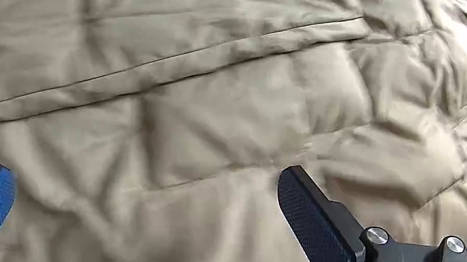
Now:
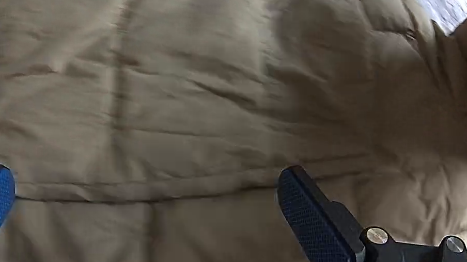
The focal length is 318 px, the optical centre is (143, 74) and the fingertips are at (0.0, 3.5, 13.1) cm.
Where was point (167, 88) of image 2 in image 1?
out of view
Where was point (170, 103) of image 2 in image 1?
out of view
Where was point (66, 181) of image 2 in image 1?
[44, 87]
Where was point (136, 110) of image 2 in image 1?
[106, 0]
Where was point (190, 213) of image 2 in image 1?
[185, 96]
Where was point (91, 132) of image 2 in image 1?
[63, 31]
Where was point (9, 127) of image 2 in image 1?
out of view
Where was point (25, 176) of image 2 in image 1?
[0, 93]
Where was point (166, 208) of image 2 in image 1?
[157, 96]
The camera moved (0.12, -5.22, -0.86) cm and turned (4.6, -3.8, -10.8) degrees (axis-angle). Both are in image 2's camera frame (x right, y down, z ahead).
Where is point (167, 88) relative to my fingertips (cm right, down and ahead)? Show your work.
Match in image 1: out of view, so can't triangulate
Estimated depth ≈ 19.8 cm
Right of the camera = (x − centre x) × depth ÷ focal length = (167 − 143) × 19.8 ÷ 318 = 1.5 cm
Down from the camera = (y − centre y) × depth ÷ focal length = (88 − 74) × 19.8 ÷ 318 = 0.9 cm
Offset = (right, down, depth) − fingertips = (1.5, 0.9, 19.8) − (0.0, 3.5, 13.1) = (1.5, -2.6, 6.7) cm
Between the fingers? no
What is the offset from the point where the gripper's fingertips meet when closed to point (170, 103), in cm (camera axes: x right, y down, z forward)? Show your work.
Match in image 1: out of view, so can't triangulate
Estimated depth ≈ 19.4 cm
Right of the camera = (x − centre x) × depth ÷ focal length = (170 − 143) × 19.4 ÷ 318 = 1.6 cm
Down from the camera = (y − centre y) × depth ÷ focal length = (103 − 74) × 19.4 ÷ 318 = 1.8 cm
Offset = (right, down, depth) − fingertips = (1.6, 1.8, 19.4) − (0.0, 3.5, 13.1) = (1.6, -1.7, 6.3) cm
Between the fingers? no
